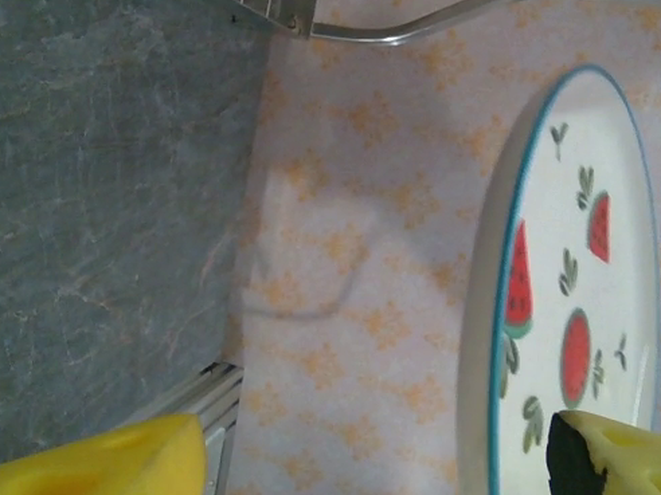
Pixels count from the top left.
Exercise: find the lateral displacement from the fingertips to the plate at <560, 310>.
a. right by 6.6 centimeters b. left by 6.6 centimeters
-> a. right by 6.6 centimeters
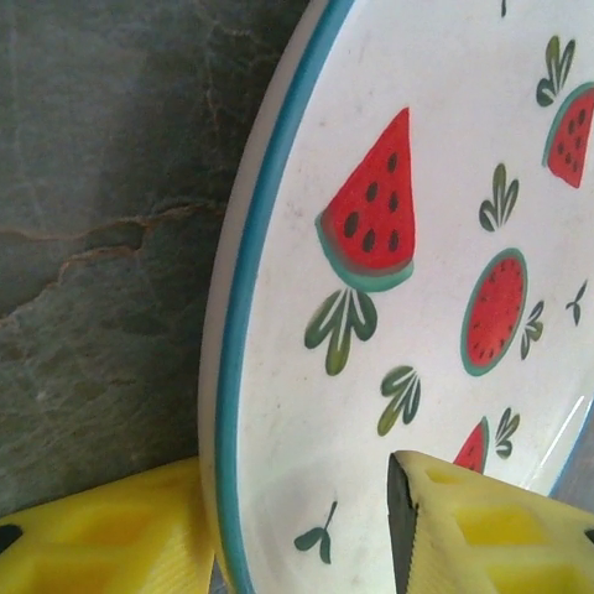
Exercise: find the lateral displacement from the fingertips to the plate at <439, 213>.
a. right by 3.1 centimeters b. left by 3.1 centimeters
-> a. right by 3.1 centimeters
